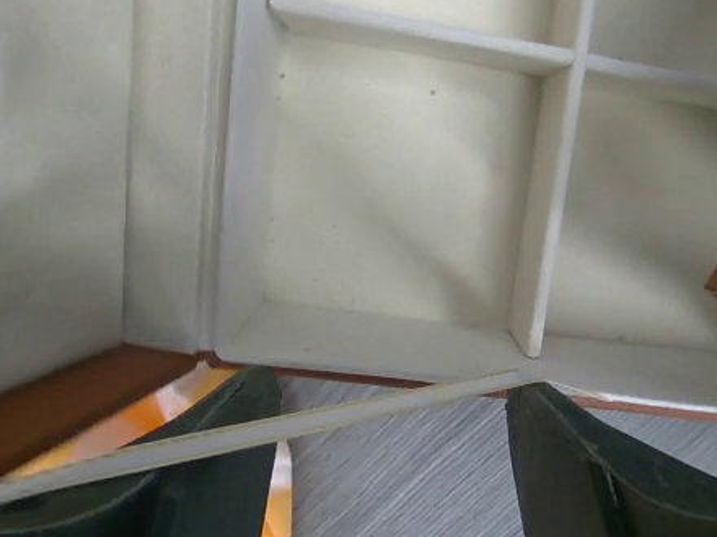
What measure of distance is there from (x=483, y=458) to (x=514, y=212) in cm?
9.0

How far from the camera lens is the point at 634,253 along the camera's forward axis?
19.6cm

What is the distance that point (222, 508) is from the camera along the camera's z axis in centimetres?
10.3

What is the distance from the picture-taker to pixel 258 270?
19.2 centimetres

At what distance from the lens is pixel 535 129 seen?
0.195 m

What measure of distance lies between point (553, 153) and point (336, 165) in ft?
0.210

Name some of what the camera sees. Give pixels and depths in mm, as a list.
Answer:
- open brown box (372, 189): 198 mm

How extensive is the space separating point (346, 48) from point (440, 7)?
31mm

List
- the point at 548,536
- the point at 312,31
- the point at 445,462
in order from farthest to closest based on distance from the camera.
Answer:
1. the point at 445,462
2. the point at 312,31
3. the point at 548,536

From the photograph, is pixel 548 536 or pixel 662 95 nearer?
pixel 548 536

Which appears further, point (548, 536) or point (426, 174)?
point (426, 174)

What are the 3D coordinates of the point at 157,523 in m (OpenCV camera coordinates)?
(-0.024, 0.031, 0.076)

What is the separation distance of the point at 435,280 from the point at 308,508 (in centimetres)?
9.8

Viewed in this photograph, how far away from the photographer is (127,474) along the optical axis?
87 mm

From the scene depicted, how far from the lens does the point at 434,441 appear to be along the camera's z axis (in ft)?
0.732

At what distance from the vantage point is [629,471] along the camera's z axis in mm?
83

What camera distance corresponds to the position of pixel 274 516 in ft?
0.636

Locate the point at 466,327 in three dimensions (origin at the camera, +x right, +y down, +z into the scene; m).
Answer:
(0.034, 0.019, 0.199)
